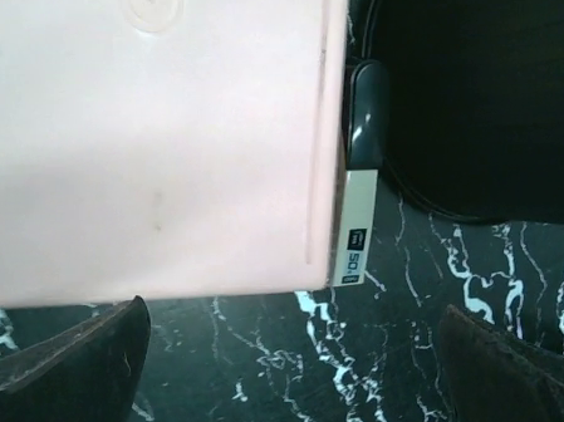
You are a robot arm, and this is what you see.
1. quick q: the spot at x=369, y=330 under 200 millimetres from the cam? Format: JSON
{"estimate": false}
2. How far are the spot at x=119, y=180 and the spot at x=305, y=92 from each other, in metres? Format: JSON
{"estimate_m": 0.10}
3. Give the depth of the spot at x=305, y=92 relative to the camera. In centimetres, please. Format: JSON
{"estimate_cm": 25}
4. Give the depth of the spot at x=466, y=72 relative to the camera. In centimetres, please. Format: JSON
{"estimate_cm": 28}
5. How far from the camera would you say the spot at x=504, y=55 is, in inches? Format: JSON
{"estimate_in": 10}
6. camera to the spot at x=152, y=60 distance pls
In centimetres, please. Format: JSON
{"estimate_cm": 22}
